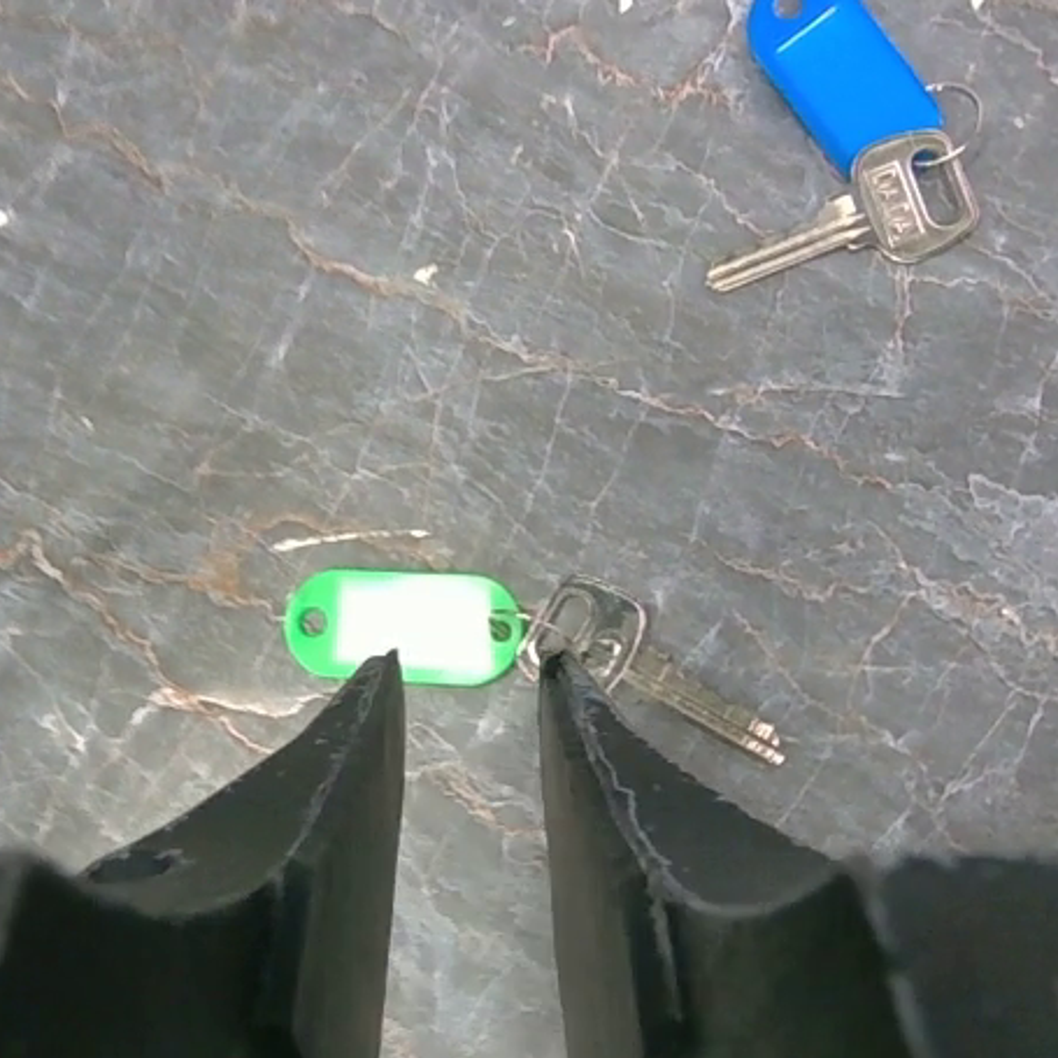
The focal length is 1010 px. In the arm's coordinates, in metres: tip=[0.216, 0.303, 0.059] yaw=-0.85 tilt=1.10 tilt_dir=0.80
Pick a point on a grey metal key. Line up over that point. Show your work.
Grey metal key: pixel (880, 219)
Spot straight below the gripper: (514, 697)
Gap right in the picture ≈ 0.075 m
Gap up in the picture ≈ 0.093 m
Picture right, in the arm's axes = (cos(yaw), sin(yaw)) = (cos(-0.85), sin(-0.85)) = (0.660, -0.751)
Picture up, in the arm's axes = (-sin(yaw), cos(yaw)) = (0.751, 0.660)
Move = gap right × picture right + gap up × picture up = 0.075 × (0.660, -0.751) + 0.093 × (0.751, 0.660) = (0.119, 0.005) m
Target = tip + move = (0.216, 0.303) + (0.119, 0.005) = (0.335, 0.308) m
Distance to move = √(0.119² + 0.005²) = 0.119 m
Lined up before the move (within 0.02 m)? 0.119 ≥ 0.02, so no
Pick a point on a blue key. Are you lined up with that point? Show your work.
Blue key: pixel (824, 52)
Spot straight below the gripper: (514, 697)
Gap right in the picture ≈ 0.065 m
Gap up in the picture ≈ 0.125 m
Picture right, in the arm's axes = (cos(yaw), sin(yaw)) = (cos(-0.85), sin(-0.85)) = (0.660, -0.751)
Picture up, in the arm's axes = (-sin(yaw), cos(yaw)) = (0.751, 0.660)
Move = gap right × picture right + gap up × picture up = 0.065 × (0.660, -0.751) + 0.125 × (0.751, 0.660) = (0.137, 0.034) m
Target = tip + move = (0.216, 0.303) + (0.137, 0.034) = (0.353, 0.337) m
Distance to move = √(0.137² + 0.034²) = 0.141 m
Lined up (within 0.02 m)? 0.141 ≥ 0.02, so no
